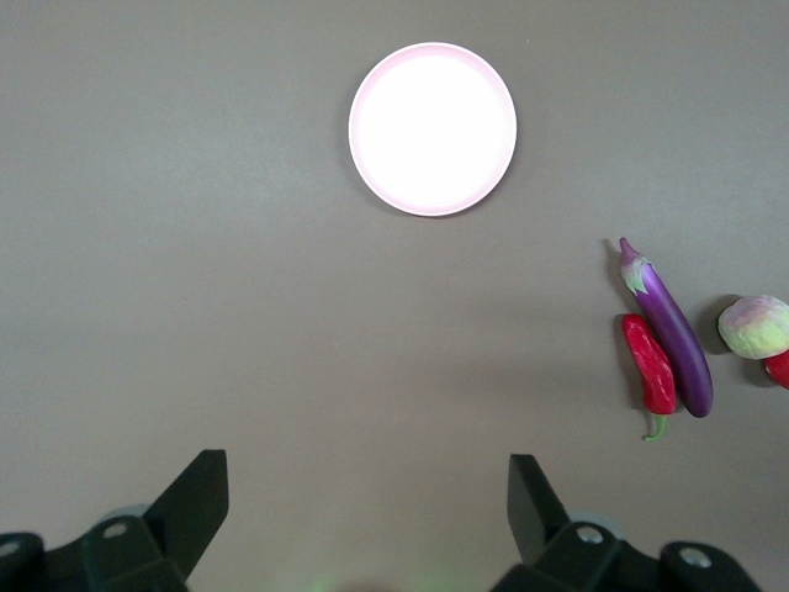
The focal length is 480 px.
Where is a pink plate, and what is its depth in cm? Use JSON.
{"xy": [432, 128], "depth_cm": 58.1}
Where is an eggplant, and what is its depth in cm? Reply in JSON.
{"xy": [674, 333], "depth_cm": 58.2}
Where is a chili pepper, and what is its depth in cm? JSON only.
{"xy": [654, 363], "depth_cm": 58.9}
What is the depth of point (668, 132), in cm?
58.4
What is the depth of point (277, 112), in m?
0.588
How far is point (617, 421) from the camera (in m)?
0.641
